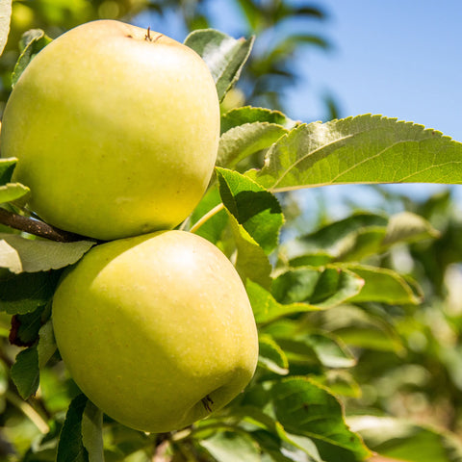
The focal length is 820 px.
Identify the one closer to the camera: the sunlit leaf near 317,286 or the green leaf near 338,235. The sunlit leaf is the nearer one.
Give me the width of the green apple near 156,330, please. I'd put it at 7.1 cm.
